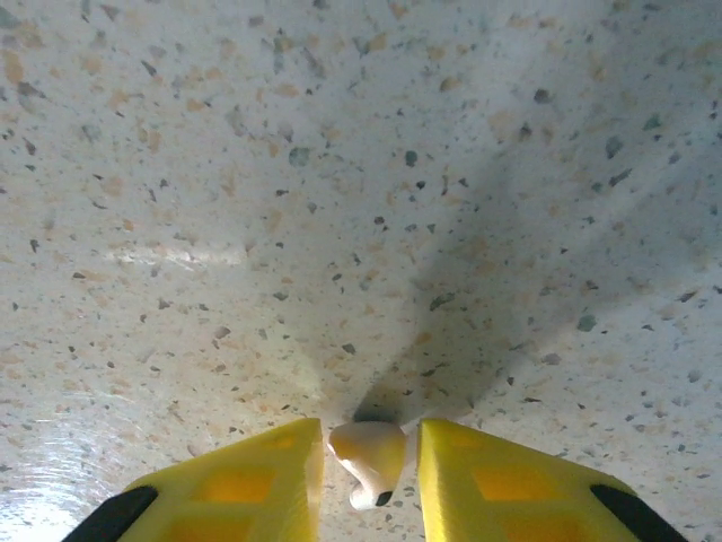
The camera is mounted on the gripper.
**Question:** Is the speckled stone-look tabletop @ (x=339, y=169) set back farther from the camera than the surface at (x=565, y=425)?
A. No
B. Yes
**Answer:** A

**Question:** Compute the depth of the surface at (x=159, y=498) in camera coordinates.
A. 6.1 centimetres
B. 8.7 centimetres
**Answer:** A

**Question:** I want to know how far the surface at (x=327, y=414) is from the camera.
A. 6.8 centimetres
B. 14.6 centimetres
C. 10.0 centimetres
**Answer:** C

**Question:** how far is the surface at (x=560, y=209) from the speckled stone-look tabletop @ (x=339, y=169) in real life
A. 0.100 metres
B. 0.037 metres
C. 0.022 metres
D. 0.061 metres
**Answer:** B

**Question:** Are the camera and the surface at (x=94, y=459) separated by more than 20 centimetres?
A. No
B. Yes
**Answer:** A

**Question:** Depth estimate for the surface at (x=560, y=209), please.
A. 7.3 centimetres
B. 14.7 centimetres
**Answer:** A

